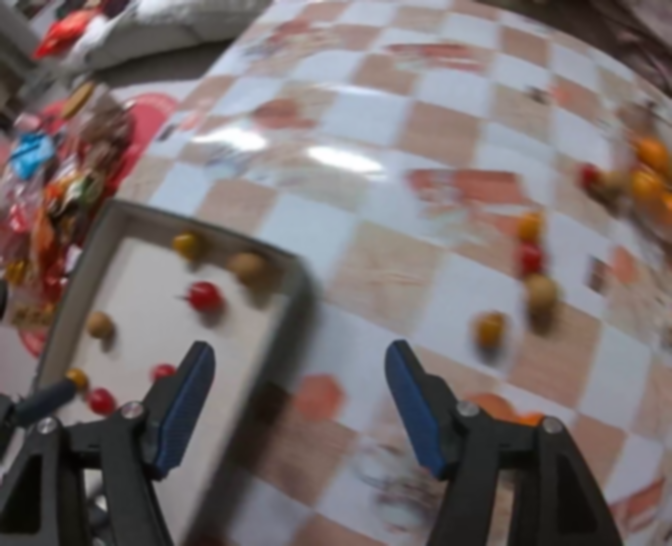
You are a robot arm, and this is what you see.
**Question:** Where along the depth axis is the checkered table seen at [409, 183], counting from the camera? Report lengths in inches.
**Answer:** 8.6

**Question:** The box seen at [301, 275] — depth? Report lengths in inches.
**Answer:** 7.1

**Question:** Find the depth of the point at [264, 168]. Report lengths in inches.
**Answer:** 9.7

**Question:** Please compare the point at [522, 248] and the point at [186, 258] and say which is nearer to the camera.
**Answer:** point at [522, 248]

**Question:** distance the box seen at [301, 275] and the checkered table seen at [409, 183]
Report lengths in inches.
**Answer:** 4.2

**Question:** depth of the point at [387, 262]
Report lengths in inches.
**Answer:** 8.0

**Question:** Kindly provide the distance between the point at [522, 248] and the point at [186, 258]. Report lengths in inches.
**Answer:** 9.4

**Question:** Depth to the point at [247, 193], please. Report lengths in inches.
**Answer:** 9.5

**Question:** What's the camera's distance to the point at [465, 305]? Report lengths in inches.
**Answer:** 7.3

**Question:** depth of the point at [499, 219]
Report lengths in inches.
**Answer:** 7.8

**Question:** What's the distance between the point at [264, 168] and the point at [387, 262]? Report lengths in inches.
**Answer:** 5.1

